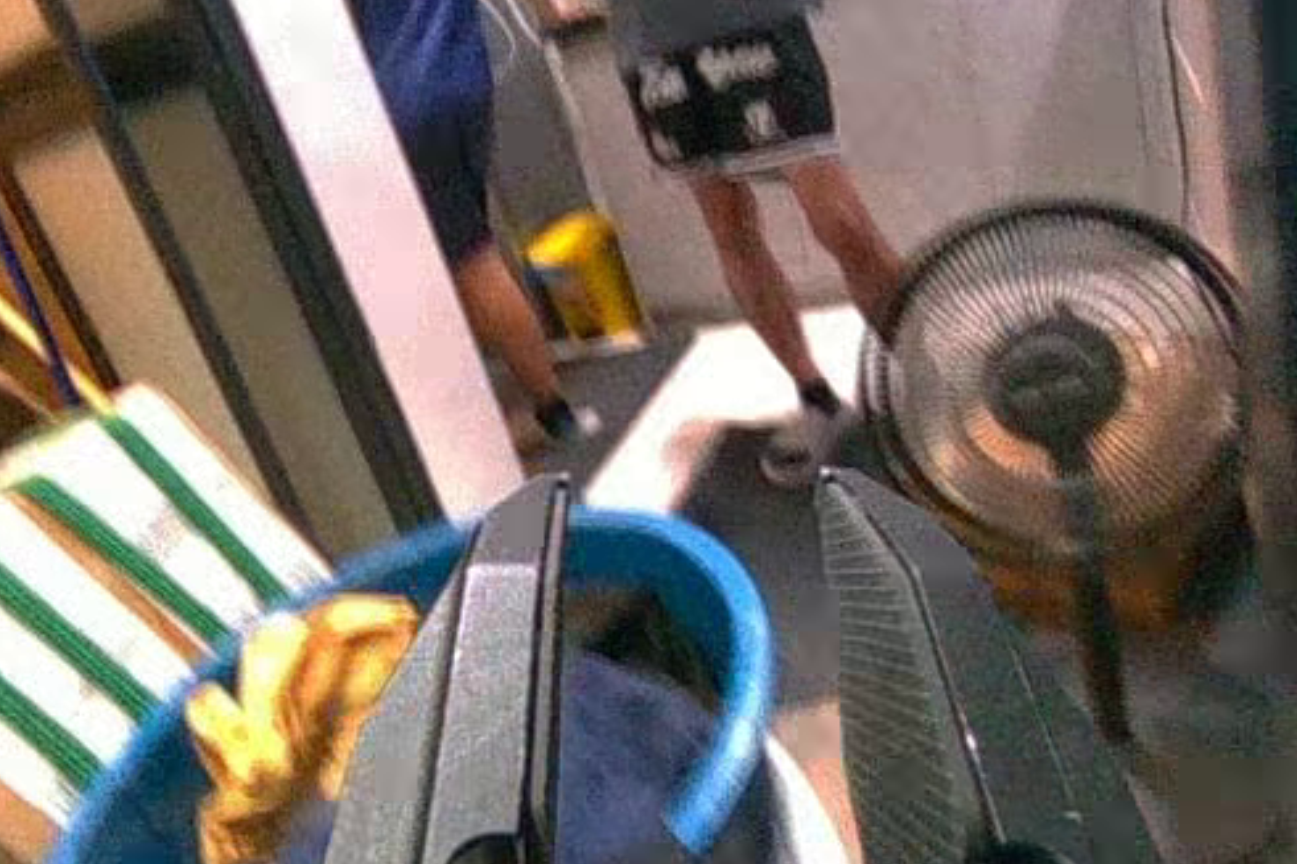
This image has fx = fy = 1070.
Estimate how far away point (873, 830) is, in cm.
8.4
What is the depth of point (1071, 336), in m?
0.894
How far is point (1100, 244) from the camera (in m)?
0.885
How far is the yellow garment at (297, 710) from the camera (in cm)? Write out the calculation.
Real size: about 13.6 cm
Edge pixels: (198, 814), (403, 601)
Size in the image = sqrt((403 - 198)^2 + (814 - 601)^2) = 296 px
Distance = focal length * real size / size in the image = 1070 * 13.6 / 296 = 49.2 cm
